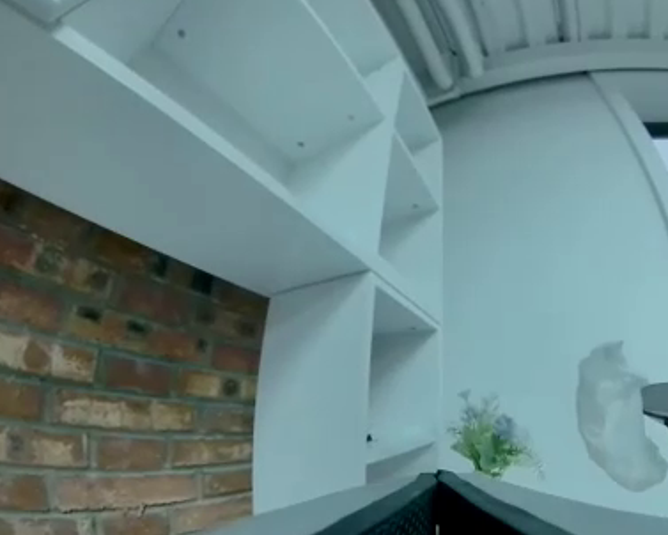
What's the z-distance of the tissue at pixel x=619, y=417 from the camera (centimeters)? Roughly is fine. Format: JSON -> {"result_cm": 10}
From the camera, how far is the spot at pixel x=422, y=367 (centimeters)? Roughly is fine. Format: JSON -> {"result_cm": 52}
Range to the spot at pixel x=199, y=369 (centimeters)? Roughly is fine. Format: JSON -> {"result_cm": 45}
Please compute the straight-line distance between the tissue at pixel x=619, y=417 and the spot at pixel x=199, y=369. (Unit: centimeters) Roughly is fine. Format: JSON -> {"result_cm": 57}
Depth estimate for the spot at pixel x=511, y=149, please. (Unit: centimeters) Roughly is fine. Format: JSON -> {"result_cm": 103}
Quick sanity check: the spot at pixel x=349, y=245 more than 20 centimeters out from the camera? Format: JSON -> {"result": true}
